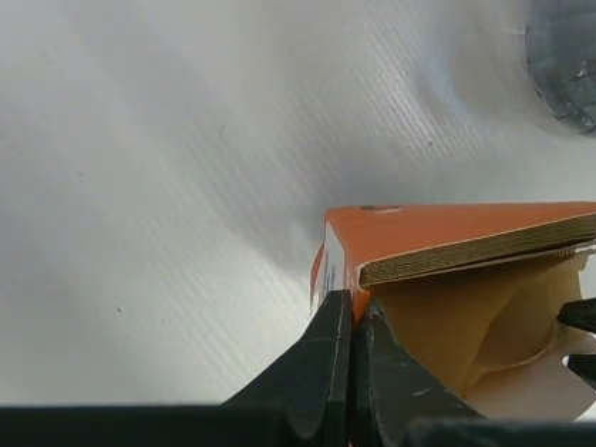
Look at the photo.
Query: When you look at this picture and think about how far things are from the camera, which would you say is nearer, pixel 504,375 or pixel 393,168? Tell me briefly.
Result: Pixel 504,375, it seems.
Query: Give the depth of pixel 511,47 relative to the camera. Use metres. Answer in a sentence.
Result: It's roughly 0.302 m from the lens.
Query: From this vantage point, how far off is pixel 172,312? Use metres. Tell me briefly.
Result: Roughly 0.293 m from the viewpoint.
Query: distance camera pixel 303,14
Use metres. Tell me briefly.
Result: Around 0.280 m.
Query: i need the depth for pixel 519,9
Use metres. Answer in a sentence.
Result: The depth is 0.299 m.
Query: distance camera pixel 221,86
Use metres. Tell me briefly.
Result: 0.279 m, roughly.
